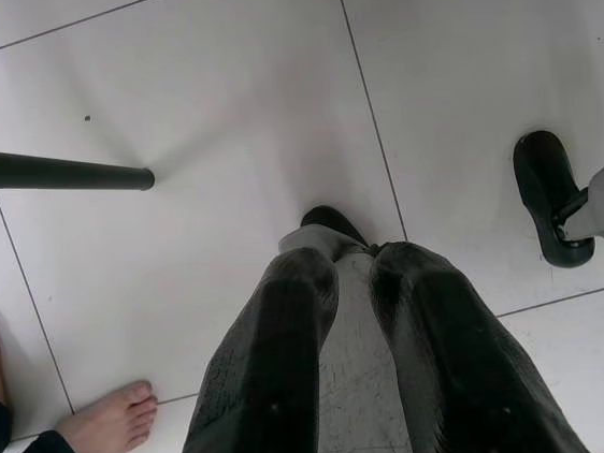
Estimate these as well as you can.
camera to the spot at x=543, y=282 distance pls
Estimated at 61.6 centimeters.
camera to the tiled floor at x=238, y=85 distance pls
Estimated at 60.4 centimeters.
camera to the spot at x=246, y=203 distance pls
Estimated at 62.7 centimeters.
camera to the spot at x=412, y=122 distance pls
Estimated at 59.7 centimeters.
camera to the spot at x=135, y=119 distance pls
Estimated at 62.4 centimeters.
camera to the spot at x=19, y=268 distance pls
Estimated at 68.6 centimeters.
